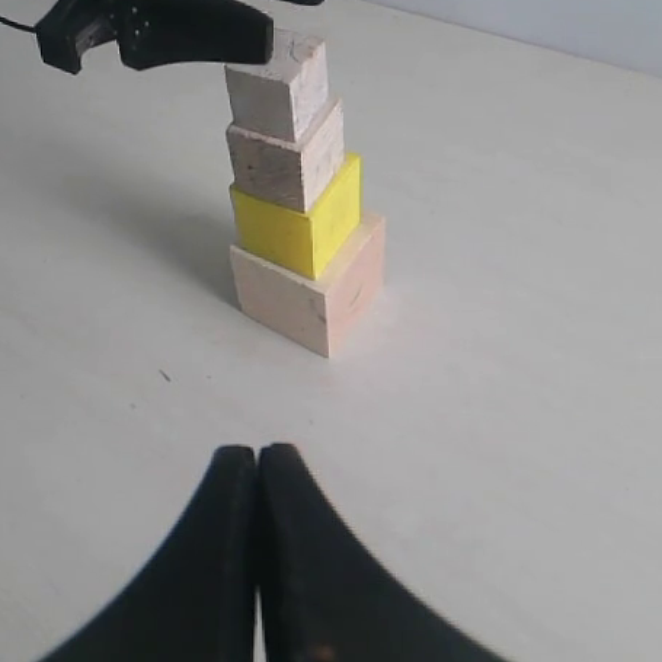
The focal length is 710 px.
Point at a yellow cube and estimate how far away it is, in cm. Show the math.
Location: (297, 240)
Edge pixels: (238, 243), (361, 207)
Size in the image = √((361 - 238)² + (243 - 207)²) = 128 px
Physical size ≈ 8.5 cm
Distance from the camera = focal length × physical size / size in the image = 710 × 8.5 / 128 = 47.1 cm
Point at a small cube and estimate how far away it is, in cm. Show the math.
Location: (277, 98)
Edge pixels: (277, 29), (277, 137)
Size in the image = 137 - 29 = 108 px
Physical size ≈ 5.5 cm
Distance from the camera = focal length × physical size / size in the image = 710 × 5.5 / 108 = 36.2 cm
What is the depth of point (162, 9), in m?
0.325
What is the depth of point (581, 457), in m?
0.456
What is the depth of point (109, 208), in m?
0.641
